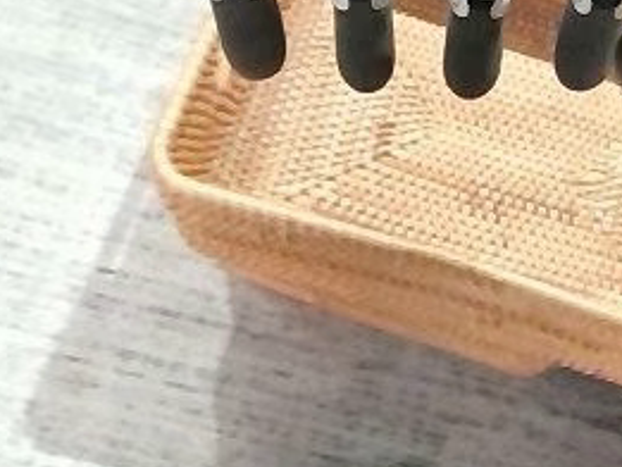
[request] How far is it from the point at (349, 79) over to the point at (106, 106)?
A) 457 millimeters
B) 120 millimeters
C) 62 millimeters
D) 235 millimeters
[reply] A)
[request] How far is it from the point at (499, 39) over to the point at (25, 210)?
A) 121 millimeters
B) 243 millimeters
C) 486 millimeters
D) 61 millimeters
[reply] C)
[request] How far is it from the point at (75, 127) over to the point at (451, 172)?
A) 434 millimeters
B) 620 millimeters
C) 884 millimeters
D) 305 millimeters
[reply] D)
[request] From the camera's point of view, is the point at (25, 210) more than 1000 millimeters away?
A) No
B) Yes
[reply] A)
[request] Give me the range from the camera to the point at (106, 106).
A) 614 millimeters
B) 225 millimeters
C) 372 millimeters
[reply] A)
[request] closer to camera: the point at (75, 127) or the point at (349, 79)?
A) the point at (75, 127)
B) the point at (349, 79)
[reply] B)
